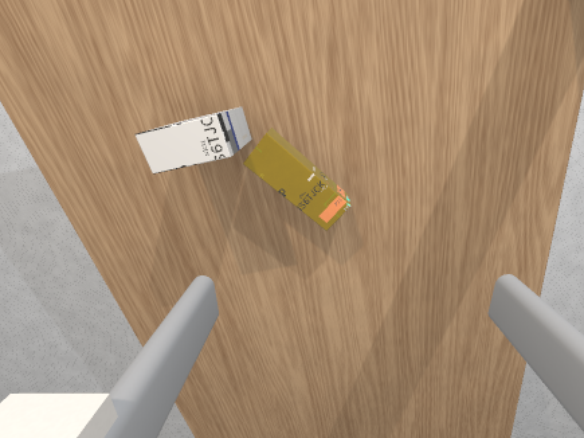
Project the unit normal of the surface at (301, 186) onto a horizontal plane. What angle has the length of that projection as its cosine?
90 deg.
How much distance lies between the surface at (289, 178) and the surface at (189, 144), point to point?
9.9 cm.
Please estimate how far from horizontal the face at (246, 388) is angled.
0 deg.
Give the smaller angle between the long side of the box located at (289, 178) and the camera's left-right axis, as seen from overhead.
39 deg.
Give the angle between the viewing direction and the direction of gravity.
24 deg.
